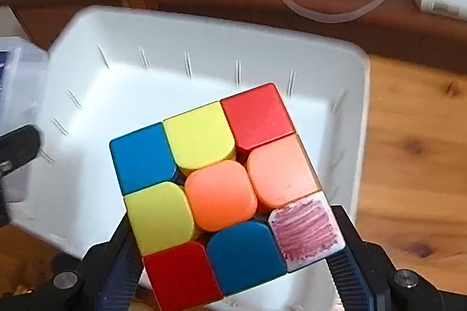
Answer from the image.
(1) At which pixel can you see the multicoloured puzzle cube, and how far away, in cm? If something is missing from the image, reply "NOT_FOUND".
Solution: (x=221, y=192), 8.7 cm
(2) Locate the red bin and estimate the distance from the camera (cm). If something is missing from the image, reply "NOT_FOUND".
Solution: NOT_FOUND
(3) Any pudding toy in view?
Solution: No
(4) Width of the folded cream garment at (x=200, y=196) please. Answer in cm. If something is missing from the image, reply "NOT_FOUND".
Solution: NOT_FOUND
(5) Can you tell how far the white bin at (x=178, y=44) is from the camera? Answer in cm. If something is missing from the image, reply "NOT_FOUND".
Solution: Around 35.1 cm.
